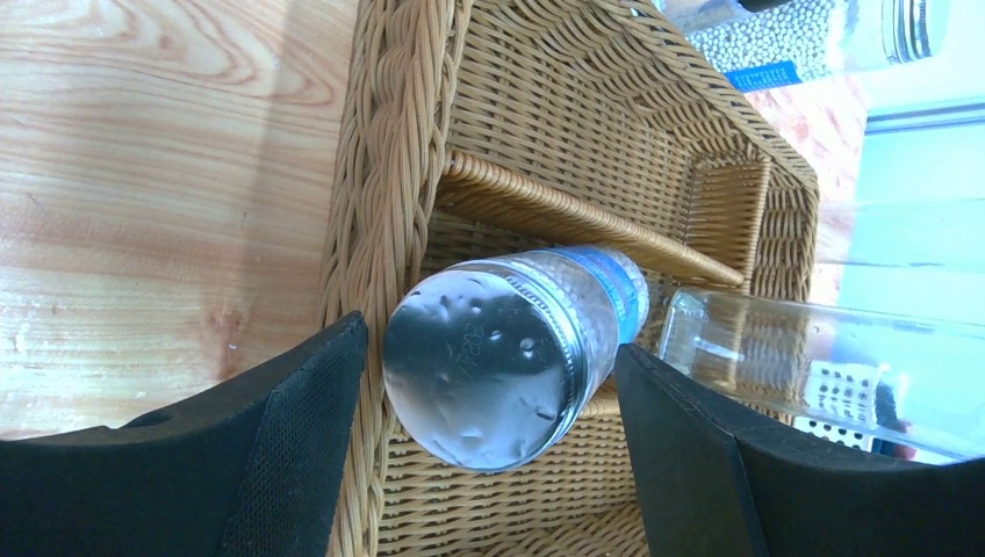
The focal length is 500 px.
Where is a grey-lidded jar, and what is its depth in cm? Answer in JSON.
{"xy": [511, 325], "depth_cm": 12.8}
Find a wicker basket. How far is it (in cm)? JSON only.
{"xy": [545, 124], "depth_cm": 26.9}
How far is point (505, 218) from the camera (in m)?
0.233
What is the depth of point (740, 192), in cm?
34.7
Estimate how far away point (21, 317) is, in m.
0.143
